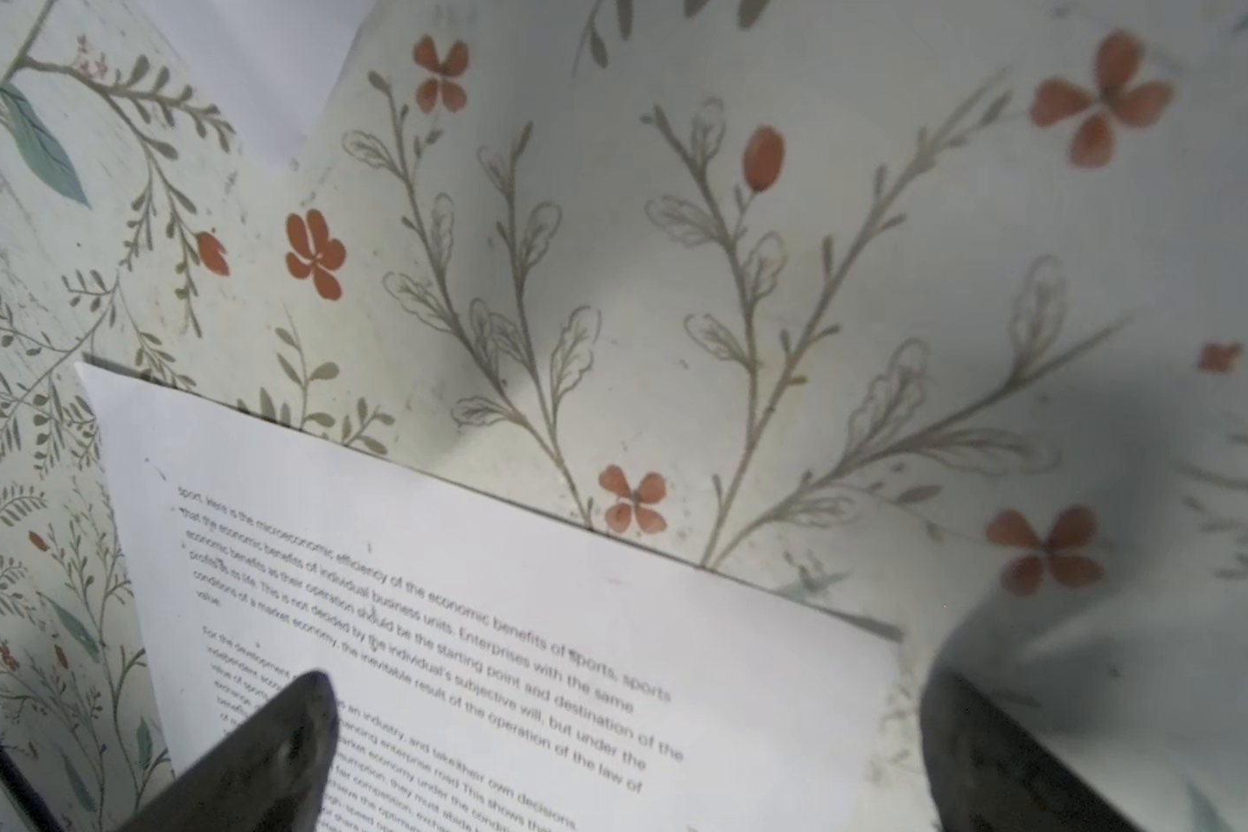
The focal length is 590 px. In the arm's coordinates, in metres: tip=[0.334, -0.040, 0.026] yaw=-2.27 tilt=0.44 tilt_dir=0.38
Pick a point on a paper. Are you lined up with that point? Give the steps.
Paper: pixel (612, 724)
Going straight down, the gripper lands at: (664, 630)
Error right in the image ~ -0.011 m
Error up in the image ~ -0.025 m
Image right, in the arm's axes = (cos(yaw), sin(yaw)) = (cos(-2.27), sin(-2.27)) = (-0.644, -0.765)
Image up, in the arm's axes = (-sin(yaw), cos(yaw)) = (0.765, -0.644)
Move = error right * image right + error up * image up = -0.011 * (-0.644, -0.765) + (-0.025) * (0.765, -0.644) = (-0.012, 0.025) m
Target = tip + move = (0.334, -0.040) + (-0.012, 0.025) = (0.322, -0.015) m
Distance to move = sqrt((-0.012)**2 + 0.025**2) = 0.028 m
Lined up (within 0.02 m)? 0.028 >= 0.02, so no
